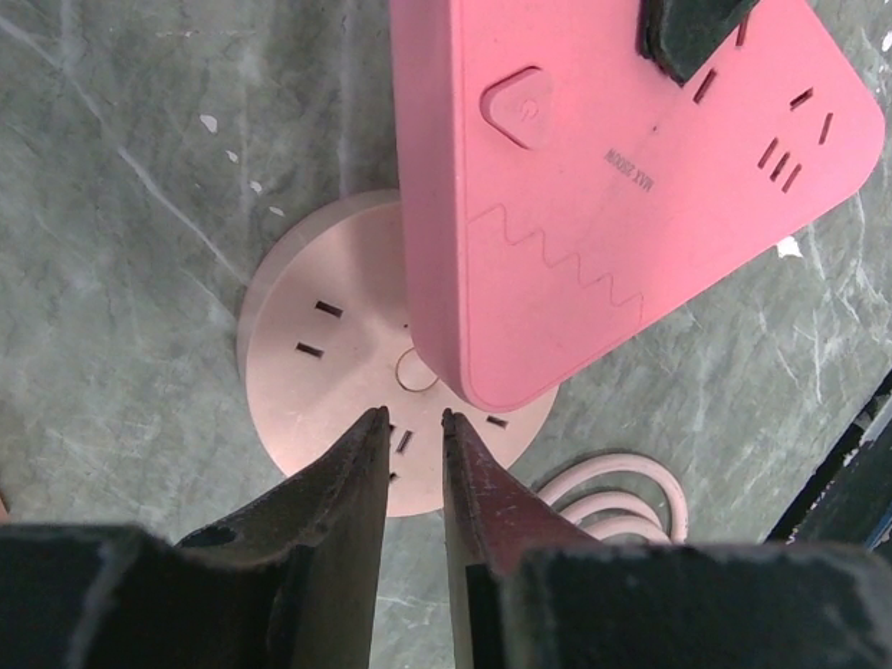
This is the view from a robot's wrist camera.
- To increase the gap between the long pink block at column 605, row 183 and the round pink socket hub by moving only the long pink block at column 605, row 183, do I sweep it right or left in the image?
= right
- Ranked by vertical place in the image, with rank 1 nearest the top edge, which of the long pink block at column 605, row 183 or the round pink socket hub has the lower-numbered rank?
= the long pink block
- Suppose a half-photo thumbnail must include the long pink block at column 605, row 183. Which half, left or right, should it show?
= right
